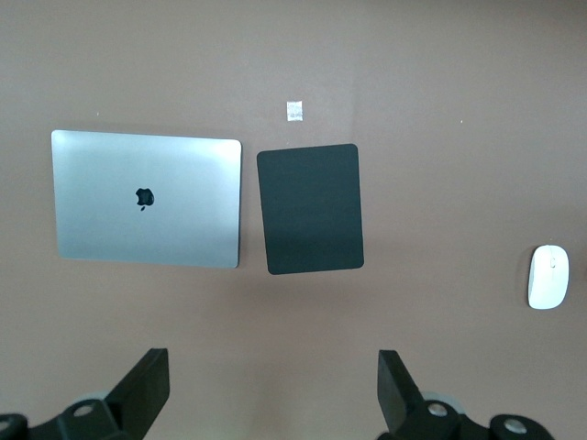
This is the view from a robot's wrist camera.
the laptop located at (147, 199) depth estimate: 0.58 m.
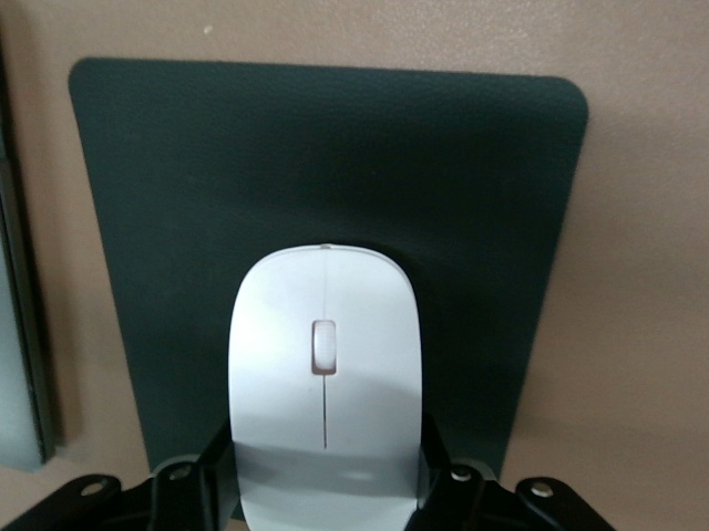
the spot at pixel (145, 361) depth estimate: 0.18 m.
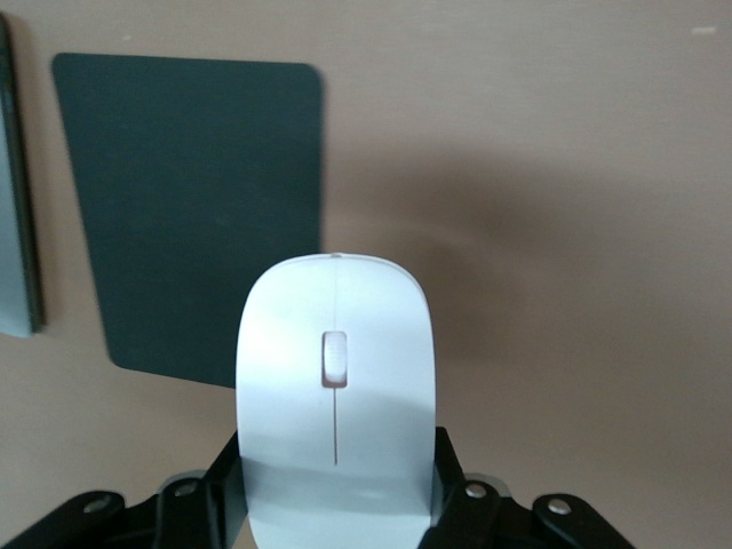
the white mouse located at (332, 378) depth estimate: 0.13 m.
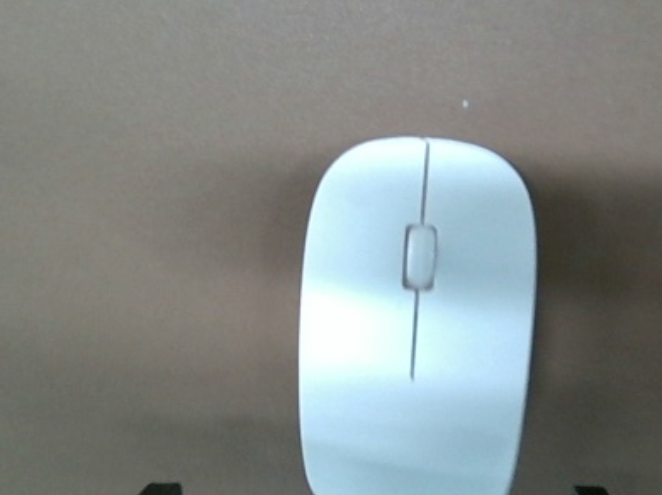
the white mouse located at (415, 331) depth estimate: 0.17 m.
